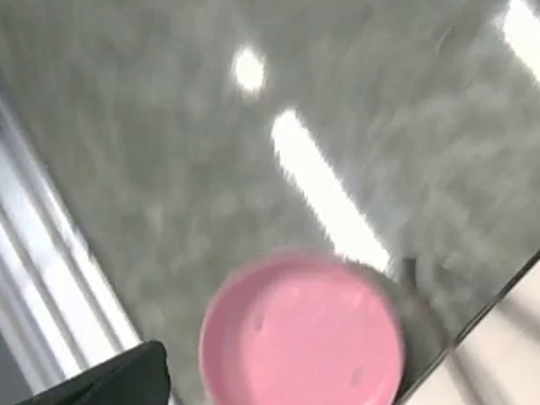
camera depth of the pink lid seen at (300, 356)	40 cm
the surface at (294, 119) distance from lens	42 cm
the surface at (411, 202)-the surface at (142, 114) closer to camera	The surface at (411, 202)
